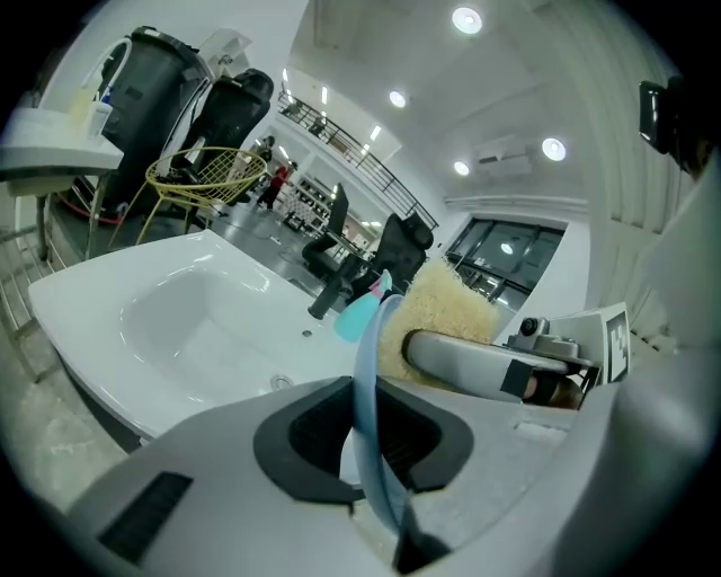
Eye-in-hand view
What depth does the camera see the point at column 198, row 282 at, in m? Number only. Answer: 0.247
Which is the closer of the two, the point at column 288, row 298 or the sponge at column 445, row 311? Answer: sponge at column 445, row 311
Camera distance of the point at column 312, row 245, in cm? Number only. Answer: 118.5
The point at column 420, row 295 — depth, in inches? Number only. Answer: 4.2
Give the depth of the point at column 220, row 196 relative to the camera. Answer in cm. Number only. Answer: 55.3
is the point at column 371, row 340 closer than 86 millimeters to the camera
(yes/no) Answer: no
